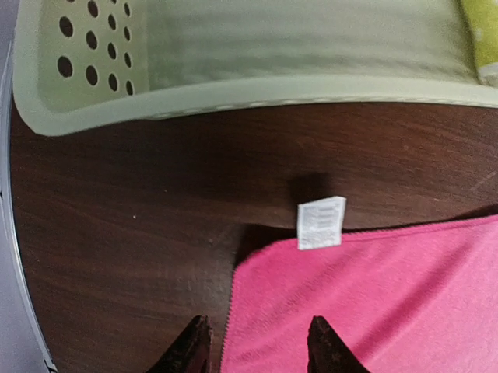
TCP approach offset of the small white label at (320, 217) (centimeters) ... 5.8
forward end effector travel left to the pink towel at (408, 294) (centimeters) ... 5.5
the pink towel at (408, 294) side relative to gripper (left/right) ... right
pre-approach end effector alignment for the small white label at (320, 217) (centimeters; positive means right and down) ... 3.4, -1.8
